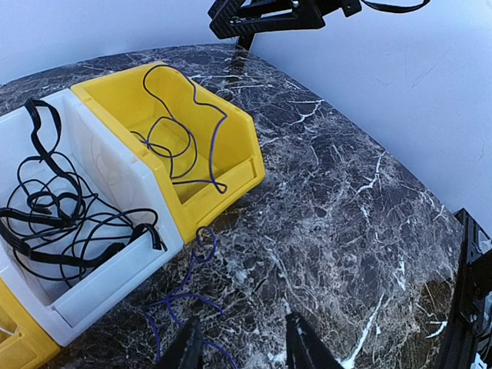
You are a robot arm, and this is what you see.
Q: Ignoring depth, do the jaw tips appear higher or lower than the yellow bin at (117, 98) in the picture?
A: Lower
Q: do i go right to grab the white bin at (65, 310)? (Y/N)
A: N
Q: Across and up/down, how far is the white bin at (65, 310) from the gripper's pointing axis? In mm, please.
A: Left by 109 millimeters, then down by 34 millimeters
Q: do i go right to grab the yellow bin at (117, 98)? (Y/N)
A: N
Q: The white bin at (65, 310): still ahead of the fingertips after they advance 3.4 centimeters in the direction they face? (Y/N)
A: N
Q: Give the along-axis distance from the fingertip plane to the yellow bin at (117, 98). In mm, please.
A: About 209 millimeters
